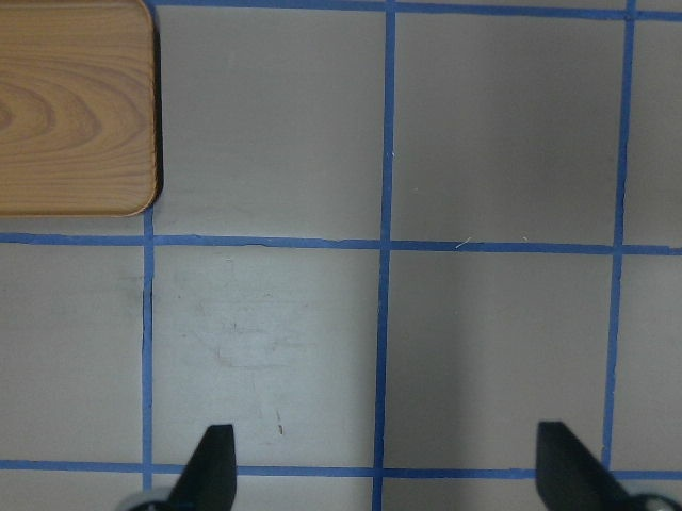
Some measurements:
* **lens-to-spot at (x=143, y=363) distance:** 20.1 inches
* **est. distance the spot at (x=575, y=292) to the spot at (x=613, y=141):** 6.3 inches
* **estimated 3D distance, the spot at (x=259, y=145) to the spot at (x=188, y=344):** 8.6 inches
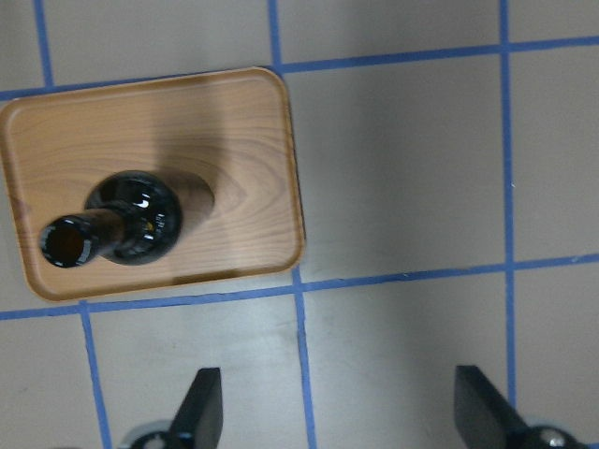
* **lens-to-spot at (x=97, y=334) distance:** 19.5 inches
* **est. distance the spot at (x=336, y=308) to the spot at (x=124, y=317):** 9.5 inches
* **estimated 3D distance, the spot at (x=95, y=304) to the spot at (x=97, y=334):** 1.4 inches
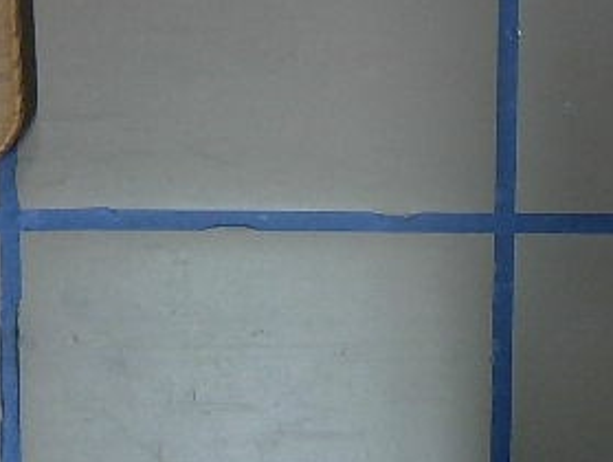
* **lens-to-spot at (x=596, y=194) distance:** 19.1 inches
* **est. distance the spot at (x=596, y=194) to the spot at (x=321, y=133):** 5.4 inches
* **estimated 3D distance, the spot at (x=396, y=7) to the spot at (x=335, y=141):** 2.8 inches
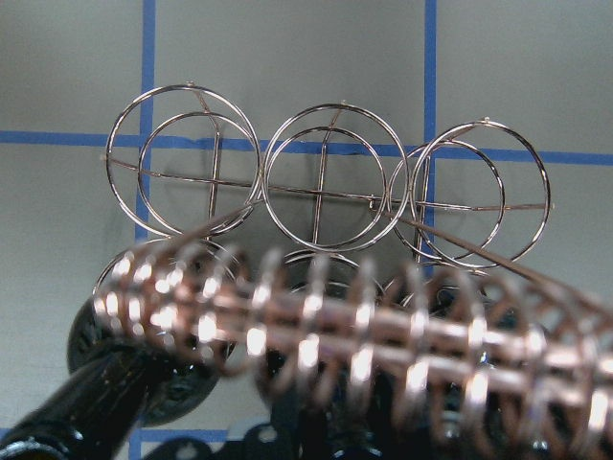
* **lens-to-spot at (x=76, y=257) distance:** 14.1 inches
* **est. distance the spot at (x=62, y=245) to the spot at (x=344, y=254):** 9.0 inches
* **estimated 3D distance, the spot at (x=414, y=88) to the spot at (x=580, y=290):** 8.8 inches
